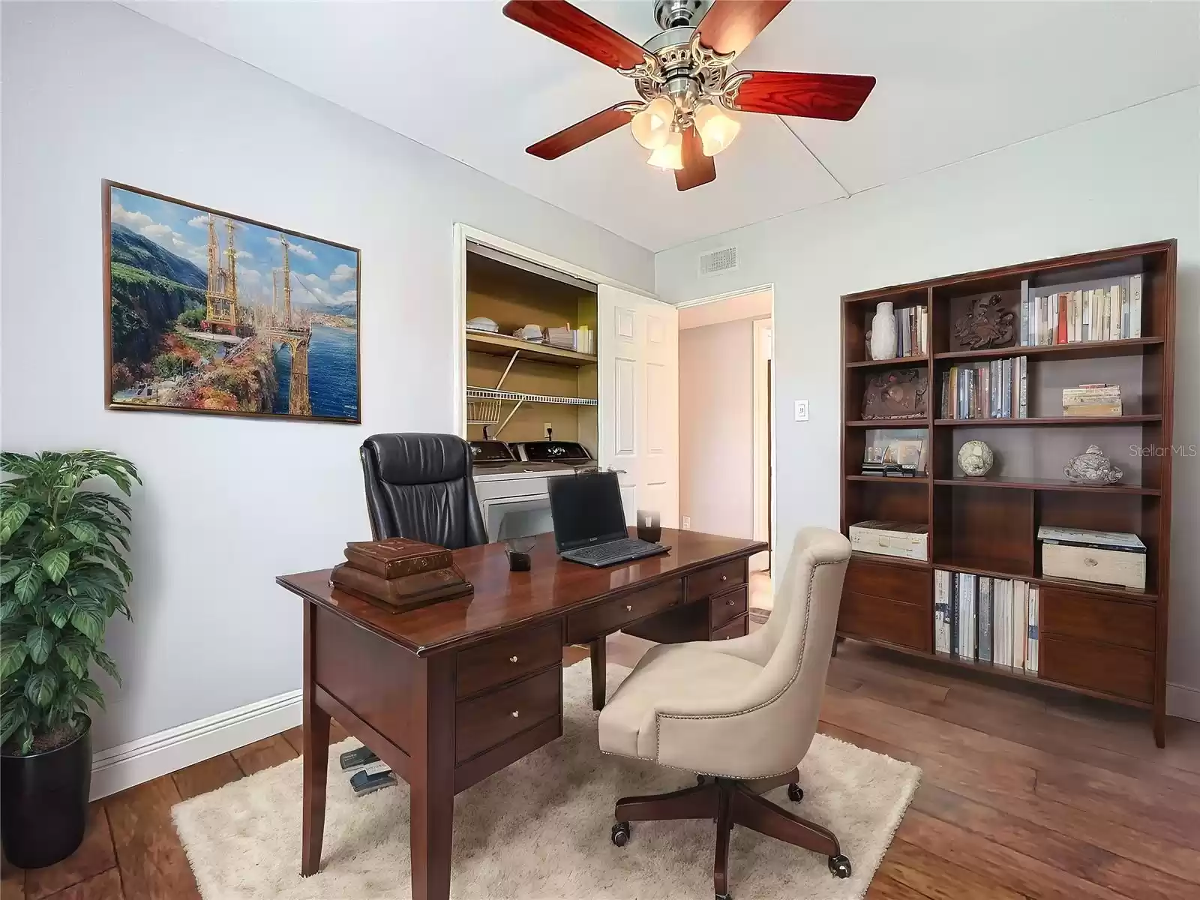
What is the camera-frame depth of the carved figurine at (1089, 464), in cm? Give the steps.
Opposite edges: (1063, 472), (1122, 472)
Actual span parallel to the image plane: about 25.4 cm
Span in pixels = 1122 - 1063 = 59 px
Focal length: about 550 px
Depth = focal length * actual span / span in pixels = 550 * 25.4 / 59 = 236.8 cm
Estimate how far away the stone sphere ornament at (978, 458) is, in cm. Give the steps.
Opposite edges: (956, 458), (995, 458)
Actual span parallel to the image plane: about 19.1 cm
Span in pixels = 995 - 956 = 39 px
Depth = focal length * actual span / span in pixels = 550 * 19.1 / 39 = 269.4 cm
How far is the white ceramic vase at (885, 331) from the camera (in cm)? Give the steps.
Opposite edges: (884, 301), (883, 360)
Actual span parallel to the image plane: about 30.9 cm
Span in pixels = sqrt((884 - 883)^2 + (360 - 301)^2) = 59 px
Depth = focal length * actual span / span in pixels = 550 * 30.9 / 59 = 288.1 cm
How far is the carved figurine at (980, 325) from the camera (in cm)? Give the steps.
Opposite edges: (952, 324), (1016, 324)
Actual span parallel to the image plane: about 31.6 cm
Span in pixels = 1016 - 952 = 64 px
Depth = focal length * actual span / span in pixels = 550 * 31.6 / 64 = 271.6 cm
